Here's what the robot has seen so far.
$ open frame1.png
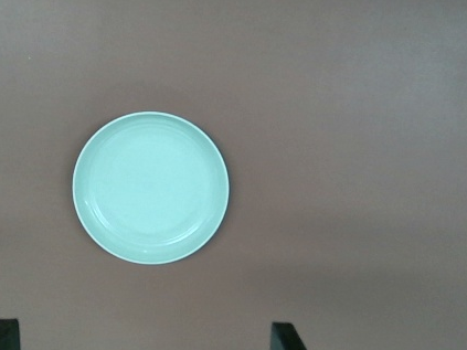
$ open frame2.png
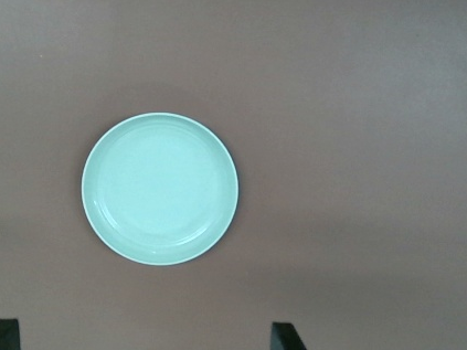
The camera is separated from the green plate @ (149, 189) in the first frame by 56 centimetres.
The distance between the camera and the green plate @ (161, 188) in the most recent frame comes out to 56 centimetres.
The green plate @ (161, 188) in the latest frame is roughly 20 centimetres across.
